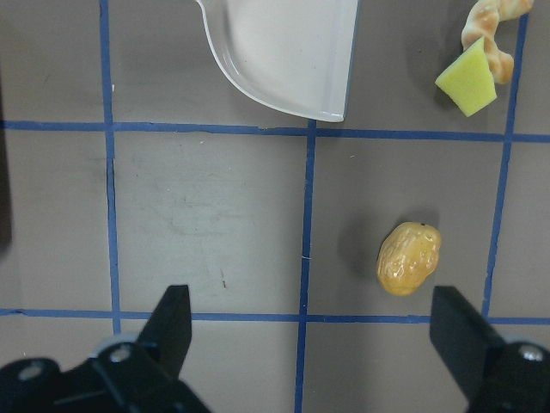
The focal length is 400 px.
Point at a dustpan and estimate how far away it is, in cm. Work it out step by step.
Position in the image: (284, 51)
Opposite edges: (216, 61), (350, 61)
Apparent size = 350 - 216 = 134 px
True size ≈ 15.5 cm
Distance = focal length * true size / apparent size = 400 * 15.5 / 134 = 46.3 cm
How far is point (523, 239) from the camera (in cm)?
50.3
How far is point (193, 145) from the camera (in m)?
0.47
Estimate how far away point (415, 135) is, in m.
0.48
